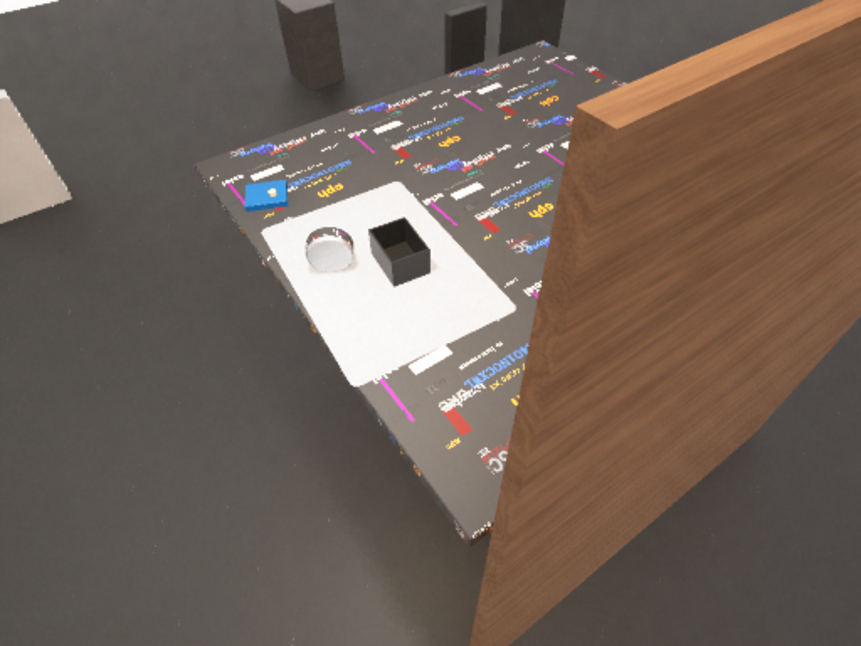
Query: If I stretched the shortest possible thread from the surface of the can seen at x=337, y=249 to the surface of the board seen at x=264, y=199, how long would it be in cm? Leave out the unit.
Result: 19
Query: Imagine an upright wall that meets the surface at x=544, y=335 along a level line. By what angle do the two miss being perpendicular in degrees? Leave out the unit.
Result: 90
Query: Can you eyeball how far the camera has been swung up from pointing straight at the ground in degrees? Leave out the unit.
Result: 40
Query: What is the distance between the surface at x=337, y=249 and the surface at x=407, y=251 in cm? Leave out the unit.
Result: 14
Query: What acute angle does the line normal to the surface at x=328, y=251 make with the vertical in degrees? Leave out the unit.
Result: 90
